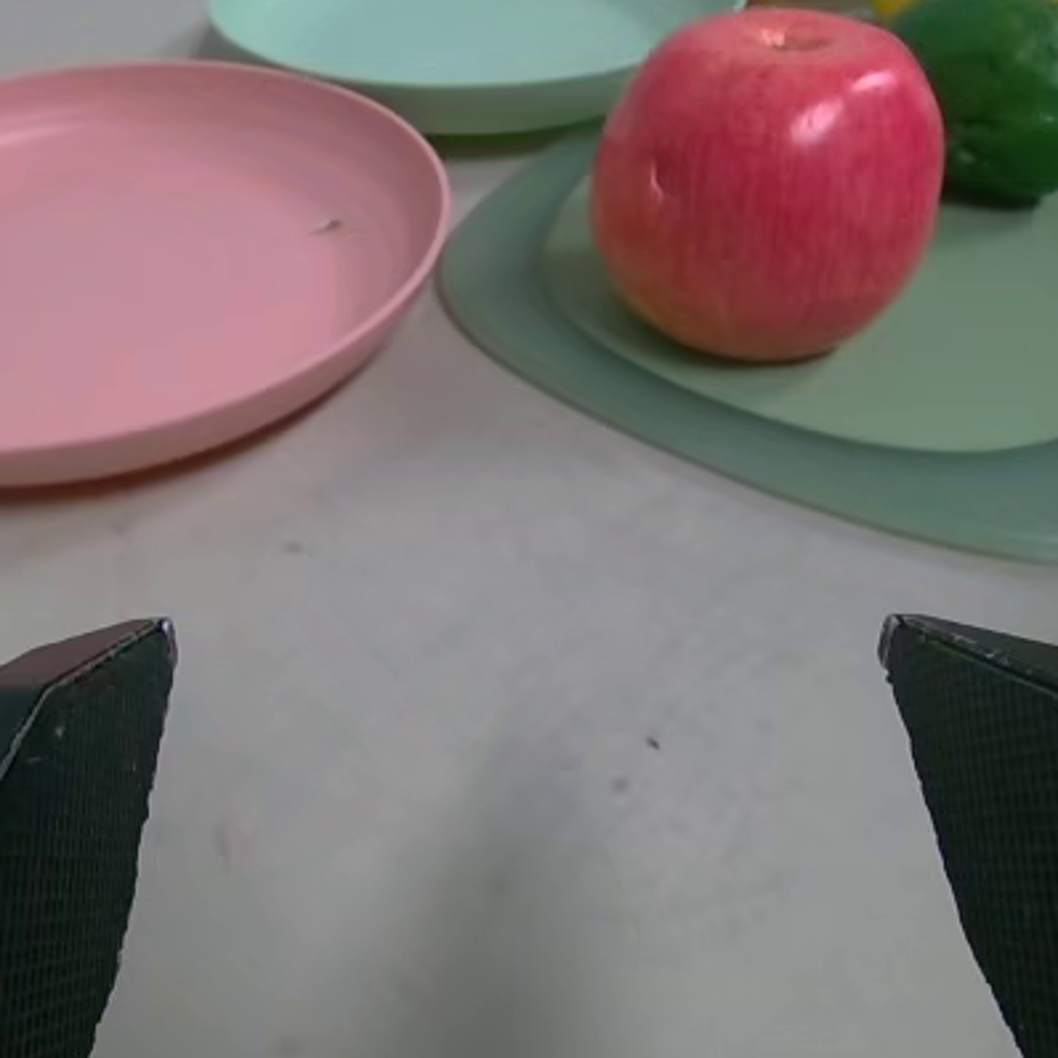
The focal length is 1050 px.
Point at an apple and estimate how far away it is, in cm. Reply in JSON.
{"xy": [769, 160], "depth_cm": 20.7}
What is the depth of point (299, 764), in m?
0.18
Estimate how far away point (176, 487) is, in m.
0.23
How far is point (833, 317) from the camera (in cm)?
22.9
